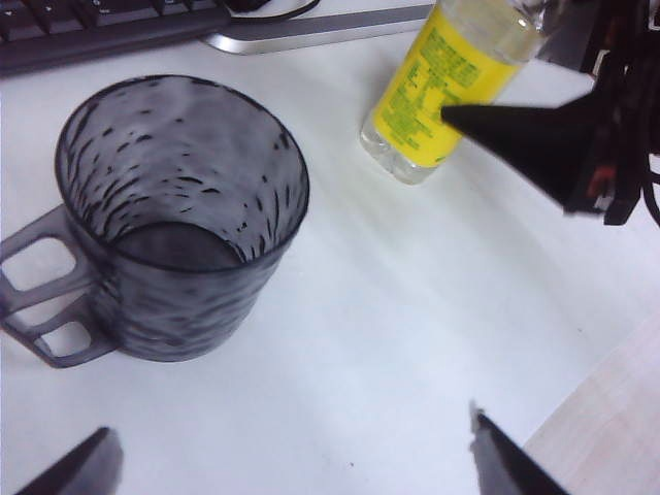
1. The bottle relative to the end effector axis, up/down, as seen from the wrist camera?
Up: 2.6 centimetres.
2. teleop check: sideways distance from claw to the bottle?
Right: 6.3 centimetres.
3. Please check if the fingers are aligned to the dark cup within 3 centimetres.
No.
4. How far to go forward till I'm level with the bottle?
20.3 centimetres.
